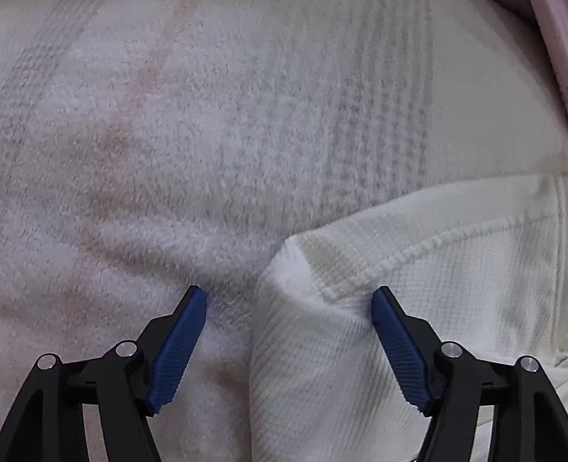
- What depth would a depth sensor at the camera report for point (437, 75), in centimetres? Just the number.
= 13.8
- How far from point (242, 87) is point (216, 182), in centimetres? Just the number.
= 4.7
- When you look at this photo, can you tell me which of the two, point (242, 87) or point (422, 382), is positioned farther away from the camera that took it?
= point (242, 87)
